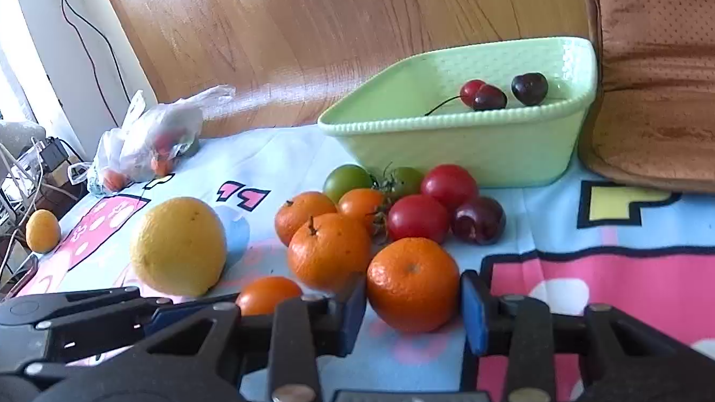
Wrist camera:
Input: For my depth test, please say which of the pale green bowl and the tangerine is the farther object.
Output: the pale green bowl
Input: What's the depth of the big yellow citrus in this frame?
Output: 19 centimetres
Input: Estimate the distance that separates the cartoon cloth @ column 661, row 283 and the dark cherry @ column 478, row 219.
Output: 9 centimetres
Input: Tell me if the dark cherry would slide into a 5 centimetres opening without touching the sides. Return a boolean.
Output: true
